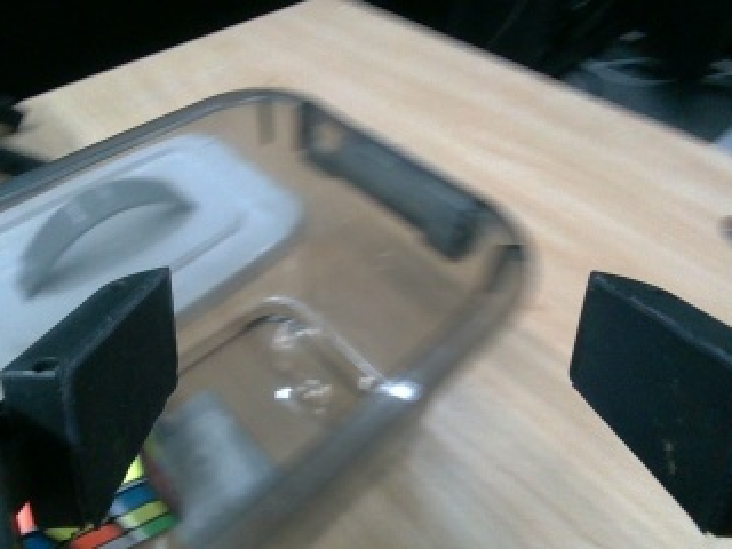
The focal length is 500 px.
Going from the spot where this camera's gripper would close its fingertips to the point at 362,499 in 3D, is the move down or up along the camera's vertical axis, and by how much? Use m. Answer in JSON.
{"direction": "down", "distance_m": 0.098}

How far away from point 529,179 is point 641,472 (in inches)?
8.76

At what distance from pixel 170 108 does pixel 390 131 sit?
20.5 cm

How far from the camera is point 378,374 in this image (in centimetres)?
27.5

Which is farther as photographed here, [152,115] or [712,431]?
[152,115]

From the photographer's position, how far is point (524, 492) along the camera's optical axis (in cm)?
23.7

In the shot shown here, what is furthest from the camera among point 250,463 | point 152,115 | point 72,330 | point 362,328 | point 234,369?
point 152,115

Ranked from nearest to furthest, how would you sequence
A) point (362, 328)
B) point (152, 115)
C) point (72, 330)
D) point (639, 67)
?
point (72, 330) → point (362, 328) → point (152, 115) → point (639, 67)

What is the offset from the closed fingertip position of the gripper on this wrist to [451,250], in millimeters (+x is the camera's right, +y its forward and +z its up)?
(32, 73, 15)

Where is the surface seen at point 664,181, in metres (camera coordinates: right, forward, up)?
(0.226, 0.397, 0.071)

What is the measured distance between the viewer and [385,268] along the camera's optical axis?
1.069 ft

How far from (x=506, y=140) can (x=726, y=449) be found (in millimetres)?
390

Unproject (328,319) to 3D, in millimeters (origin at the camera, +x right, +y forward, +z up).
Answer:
(-23, 298, -27)

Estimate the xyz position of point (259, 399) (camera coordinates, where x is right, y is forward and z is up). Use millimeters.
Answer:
(-57, 261, -66)

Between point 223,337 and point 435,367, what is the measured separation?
18.0 centimetres

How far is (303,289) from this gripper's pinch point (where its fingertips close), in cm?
20.3

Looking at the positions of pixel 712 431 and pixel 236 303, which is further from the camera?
pixel 236 303

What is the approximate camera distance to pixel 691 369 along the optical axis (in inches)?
2.83

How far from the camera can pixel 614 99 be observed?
1.747 meters

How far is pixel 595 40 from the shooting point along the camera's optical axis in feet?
5.735

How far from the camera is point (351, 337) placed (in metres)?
0.290

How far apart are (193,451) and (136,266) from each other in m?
0.138

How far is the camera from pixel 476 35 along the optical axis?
4.711 feet

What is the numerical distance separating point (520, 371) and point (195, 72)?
0.426 metres

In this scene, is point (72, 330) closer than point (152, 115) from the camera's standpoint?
Yes

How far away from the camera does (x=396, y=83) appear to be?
48.7 cm

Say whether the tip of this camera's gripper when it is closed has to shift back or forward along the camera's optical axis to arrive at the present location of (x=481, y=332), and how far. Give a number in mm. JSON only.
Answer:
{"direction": "forward", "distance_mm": 33}
